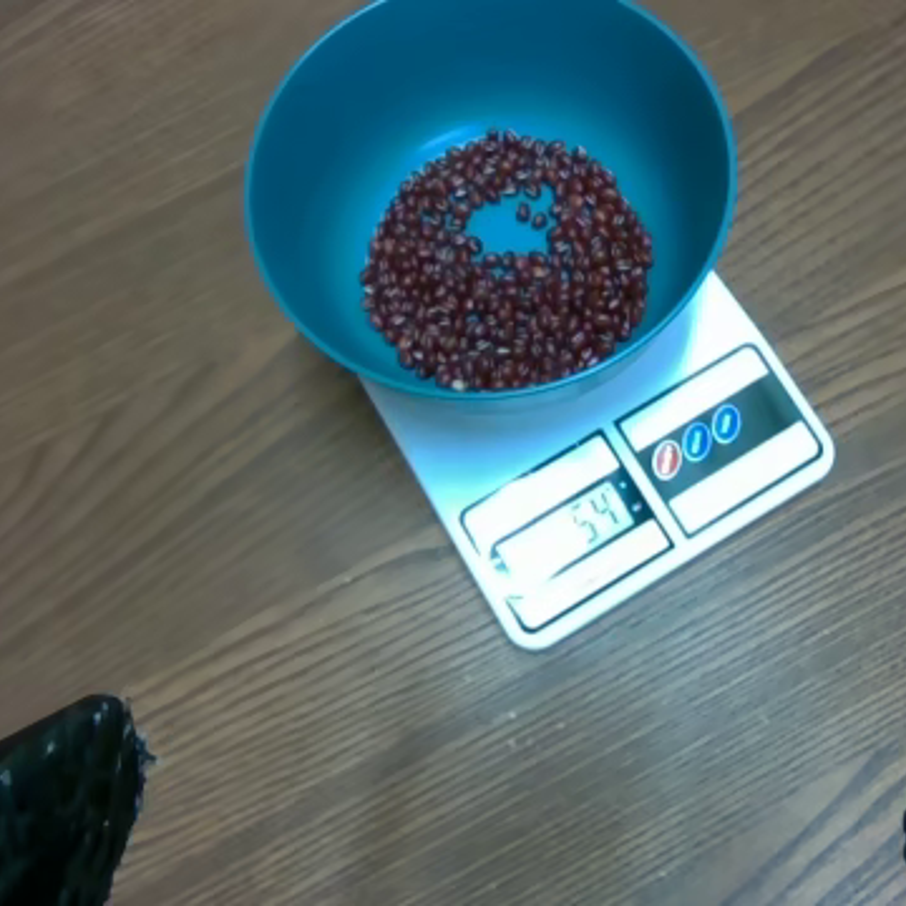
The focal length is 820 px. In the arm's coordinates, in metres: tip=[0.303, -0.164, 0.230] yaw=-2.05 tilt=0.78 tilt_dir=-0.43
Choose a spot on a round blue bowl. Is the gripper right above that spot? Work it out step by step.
Round blue bowl: at (310, 174)
Where the gripper would land: (565, 732)
Error right in the picture ≈ -0.093 m
Error up in the picture ≈ 0.198 m
Picture right, in the arm's axes = (cos(yaw), sin(yaw)) = (cos(-2.05), sin(-2.05)) = (-0.461, -0.887)
Picture up, in the arm's axes = (-sin(yaw), cos(yaw)) = (0.887, -0.461)
Move = error right · picture right + error up · picture up = -0.093 · (-0.461, -0.887) + 0.198 · (0.887, -0.461) = (0.218, -0.009) m
New position = tip + move = (0.303, -0.164) + (0.218, -0.009) = (0.521, -0.173) m
Distance to move = √(0.218² + (-0.009)²) = 0.218 m
Lined up (within 0.02 m)? 0.218 ≥ 0.02, so no
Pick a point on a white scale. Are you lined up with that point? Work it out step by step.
White scale: at (768, 413)
Where the gripper would land: (565, 732)
Error right in the picture ≈ 0.084 m
Error up in the picture ≈ 0.123 m
Picture right, in the arm's axes = (cos(yaw), sin(yaw)) = (cos(-2.05), sin(-2.05)) = (-0.461, -0.887)
Picture up, in the arm's axes = (-sin(yaw), cos(yaw)) = (0.887, -0.461)
Move = error right · picture right + error up · picture up = 0.084 · (-0.461, -0.887) + 0.123 · (0.887, -0.461) = (0.070, -0.131) m
New position = tip + move = (0.303, -0.164) + (0.070, -0.131) = (0.373, -0.295) m
Distance to move = √(0.070² + (-0.131)²) = 0.149 m
Lined up (within 0.02 m)? 0.149 ≥ 0.02, so no
